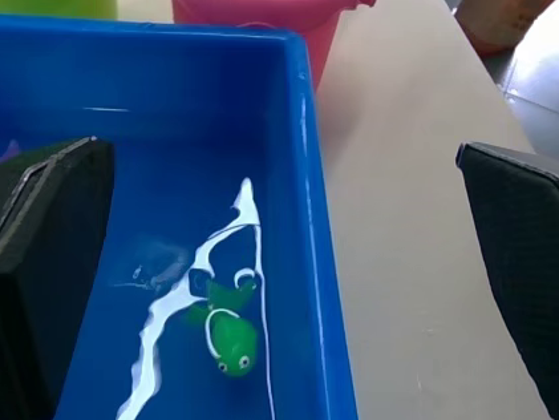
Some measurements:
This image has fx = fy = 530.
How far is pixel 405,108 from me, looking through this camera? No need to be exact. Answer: 0.32 m.
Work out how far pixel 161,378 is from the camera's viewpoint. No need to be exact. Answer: 0.18 m.
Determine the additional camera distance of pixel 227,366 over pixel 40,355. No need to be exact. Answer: 0.11 m.
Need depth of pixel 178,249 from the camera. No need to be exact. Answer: 0.21 m.
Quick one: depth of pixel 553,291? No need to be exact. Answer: 0.07 m.
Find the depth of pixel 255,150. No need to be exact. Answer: 0.26 m.
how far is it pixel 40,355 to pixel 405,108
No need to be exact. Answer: 0.28 m.
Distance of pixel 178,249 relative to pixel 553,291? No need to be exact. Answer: 0.16 m.
